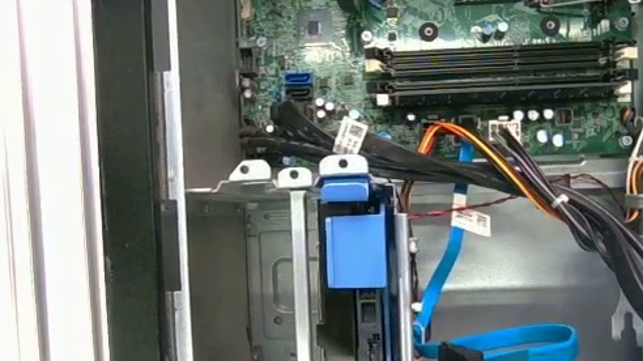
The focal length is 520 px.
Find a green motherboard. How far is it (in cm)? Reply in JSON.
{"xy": [445, 17], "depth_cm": 32.3}
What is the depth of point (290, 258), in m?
0.344
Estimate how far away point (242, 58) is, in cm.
32.4
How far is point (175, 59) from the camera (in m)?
0.180
